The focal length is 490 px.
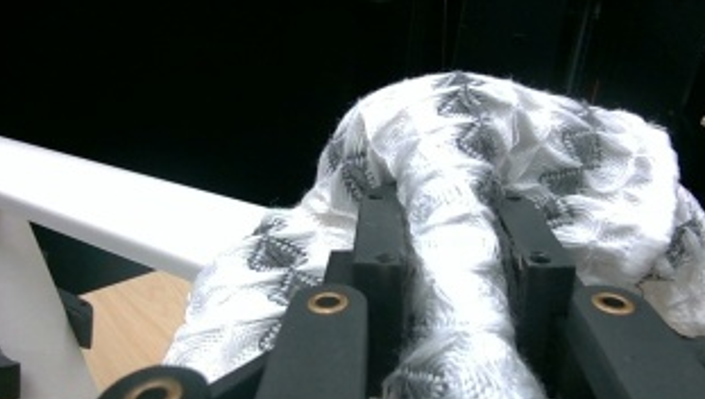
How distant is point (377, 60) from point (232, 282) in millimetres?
1751

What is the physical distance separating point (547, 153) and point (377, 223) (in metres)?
0.05

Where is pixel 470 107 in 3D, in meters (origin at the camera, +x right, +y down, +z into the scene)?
(0.028, -0.022, 0.115)

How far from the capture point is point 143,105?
1299 mm

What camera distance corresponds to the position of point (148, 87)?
1292mm

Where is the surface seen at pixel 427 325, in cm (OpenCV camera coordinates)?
(1.2, 2.0, 7.9)

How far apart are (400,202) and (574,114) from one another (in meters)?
0.06

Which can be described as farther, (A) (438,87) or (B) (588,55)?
(B) (588,55)

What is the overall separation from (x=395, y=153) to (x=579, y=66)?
2285 mm

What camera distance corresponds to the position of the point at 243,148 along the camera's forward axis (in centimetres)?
153.1

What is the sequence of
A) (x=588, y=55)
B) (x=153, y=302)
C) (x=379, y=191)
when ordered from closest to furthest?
(x=379, y=191) → (x=153, y=302) → (x=588, y=55)

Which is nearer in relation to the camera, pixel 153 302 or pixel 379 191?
pixel 379 191

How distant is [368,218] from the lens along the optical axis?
0.09 meters

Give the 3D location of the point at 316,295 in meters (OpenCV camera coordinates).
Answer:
(-0.005, 0.014, 0.072)

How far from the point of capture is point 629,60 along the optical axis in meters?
1.91

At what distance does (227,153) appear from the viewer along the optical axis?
59.17 inches

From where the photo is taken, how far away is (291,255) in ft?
0.36

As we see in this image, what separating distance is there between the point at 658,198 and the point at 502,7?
180.8 centimetres

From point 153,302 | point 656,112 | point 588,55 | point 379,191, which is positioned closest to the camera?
point 379,191

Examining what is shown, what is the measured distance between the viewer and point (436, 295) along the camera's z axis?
0.08 m

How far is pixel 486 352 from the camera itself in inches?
2.87

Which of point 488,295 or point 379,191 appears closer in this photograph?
point 488,295

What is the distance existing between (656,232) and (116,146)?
136.6 cm
